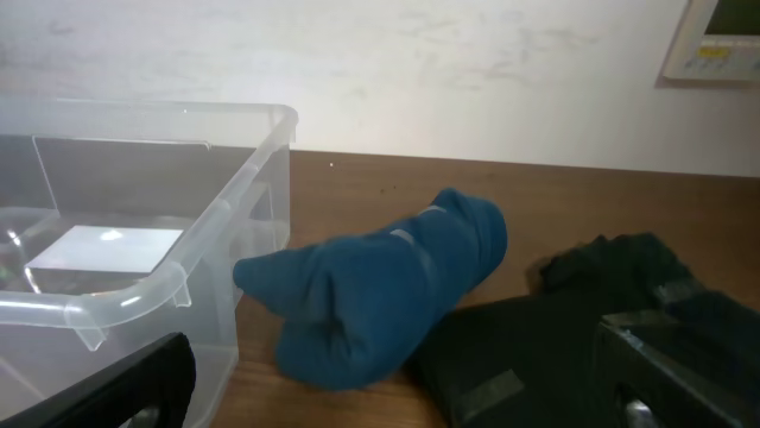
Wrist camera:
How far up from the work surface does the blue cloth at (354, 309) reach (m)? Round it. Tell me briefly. It's 0.11 meters tall.
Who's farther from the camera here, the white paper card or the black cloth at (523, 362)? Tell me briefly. The white paper card is more distant.
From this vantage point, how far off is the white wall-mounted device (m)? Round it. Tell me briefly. The white wall-mounted device sits about 0.50 meters away.
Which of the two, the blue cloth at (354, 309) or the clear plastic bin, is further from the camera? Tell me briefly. The clear plastic bin is further.
